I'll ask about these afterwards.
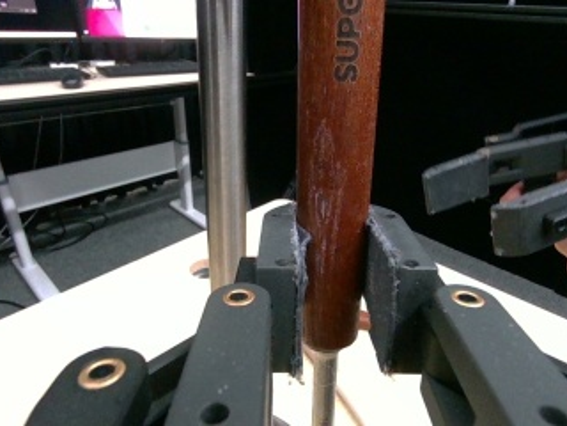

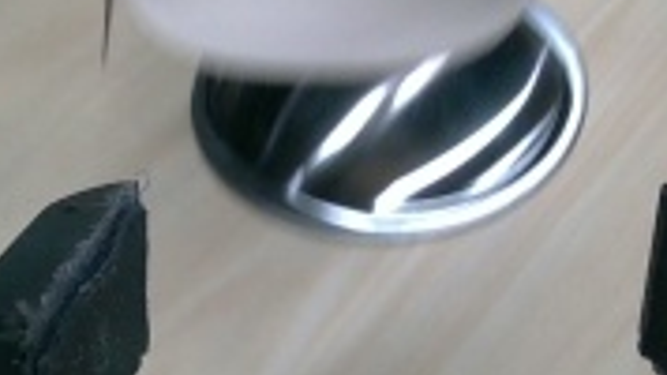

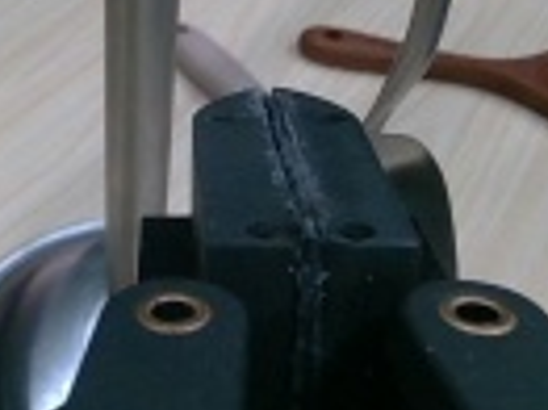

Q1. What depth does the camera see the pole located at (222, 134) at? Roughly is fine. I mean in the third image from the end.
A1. 0.16 metres

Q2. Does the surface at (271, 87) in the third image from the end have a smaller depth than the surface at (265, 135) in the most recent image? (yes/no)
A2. no

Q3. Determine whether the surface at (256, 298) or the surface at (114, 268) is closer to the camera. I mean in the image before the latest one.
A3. the surface at (114, 268)

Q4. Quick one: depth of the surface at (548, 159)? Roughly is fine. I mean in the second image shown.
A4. 0.28 metres

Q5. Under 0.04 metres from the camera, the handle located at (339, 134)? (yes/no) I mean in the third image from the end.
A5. no

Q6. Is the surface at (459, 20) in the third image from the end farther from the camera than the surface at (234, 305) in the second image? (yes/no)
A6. yes

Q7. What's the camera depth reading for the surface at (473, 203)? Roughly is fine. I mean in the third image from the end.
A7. 1.35 metres

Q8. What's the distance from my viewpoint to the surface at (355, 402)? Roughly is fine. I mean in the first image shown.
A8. 0.37 metres

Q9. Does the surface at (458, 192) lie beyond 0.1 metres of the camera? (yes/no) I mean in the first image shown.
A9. yes

